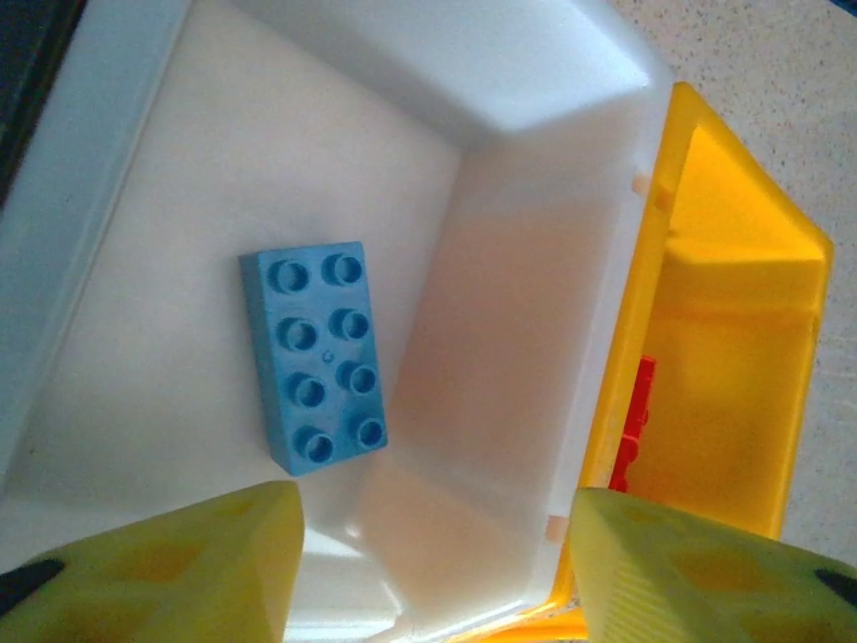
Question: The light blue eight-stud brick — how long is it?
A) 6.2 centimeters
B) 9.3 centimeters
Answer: A

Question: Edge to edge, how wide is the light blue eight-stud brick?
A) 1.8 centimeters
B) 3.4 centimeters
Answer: B

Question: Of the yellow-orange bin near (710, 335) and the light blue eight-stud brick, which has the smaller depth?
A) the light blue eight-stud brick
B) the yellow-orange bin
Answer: A

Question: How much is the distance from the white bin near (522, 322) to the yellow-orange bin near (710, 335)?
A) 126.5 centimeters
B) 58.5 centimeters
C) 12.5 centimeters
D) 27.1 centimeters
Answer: C

